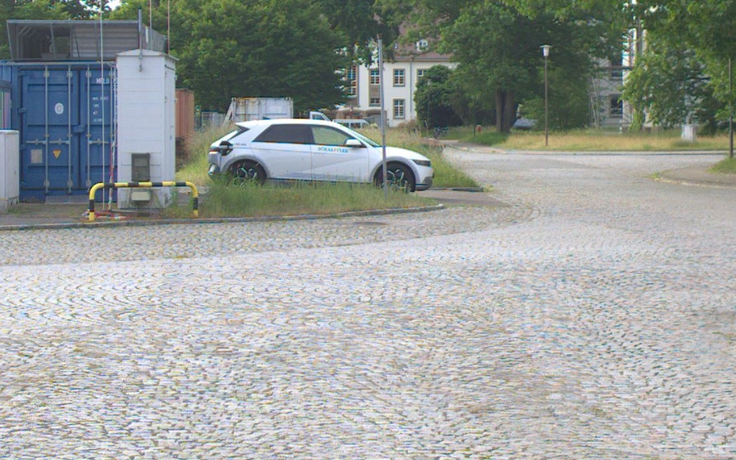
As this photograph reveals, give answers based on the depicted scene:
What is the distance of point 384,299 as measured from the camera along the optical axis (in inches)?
823

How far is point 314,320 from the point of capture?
18.3 metres

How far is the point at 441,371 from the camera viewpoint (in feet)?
48.8

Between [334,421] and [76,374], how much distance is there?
240cm

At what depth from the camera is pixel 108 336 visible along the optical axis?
16602 millimetres

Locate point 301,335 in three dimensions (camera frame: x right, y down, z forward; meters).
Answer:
(-0.50, 0.79, 17.07)

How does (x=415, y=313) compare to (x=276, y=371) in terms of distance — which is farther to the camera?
(x=415, y=313)

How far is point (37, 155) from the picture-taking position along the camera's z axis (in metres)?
37.8

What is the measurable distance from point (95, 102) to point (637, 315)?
75.1 ft

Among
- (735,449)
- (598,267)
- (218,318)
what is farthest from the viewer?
(598,267)

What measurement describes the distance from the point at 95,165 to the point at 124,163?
0.53m

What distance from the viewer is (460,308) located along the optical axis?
65.2 feet

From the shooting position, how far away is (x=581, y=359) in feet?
52.8

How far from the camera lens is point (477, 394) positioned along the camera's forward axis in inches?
541

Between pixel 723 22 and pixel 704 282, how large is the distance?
41.8 meters

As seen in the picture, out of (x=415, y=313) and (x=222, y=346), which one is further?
(x=415, y=313)

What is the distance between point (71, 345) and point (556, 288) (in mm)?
7913

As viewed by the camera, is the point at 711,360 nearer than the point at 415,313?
Yes

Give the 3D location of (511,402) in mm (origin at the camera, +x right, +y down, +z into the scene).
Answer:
(839, 1007, 13392)

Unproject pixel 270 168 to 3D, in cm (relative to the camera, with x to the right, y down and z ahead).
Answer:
(-197, -123, 4557)

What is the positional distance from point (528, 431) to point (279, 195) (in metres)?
25.8

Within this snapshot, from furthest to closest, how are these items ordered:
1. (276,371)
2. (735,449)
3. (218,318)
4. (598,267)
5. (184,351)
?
(598,267) → (218,318) → (184,351) → (276,371) → (735,449)

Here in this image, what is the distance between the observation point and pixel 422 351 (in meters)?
16.3
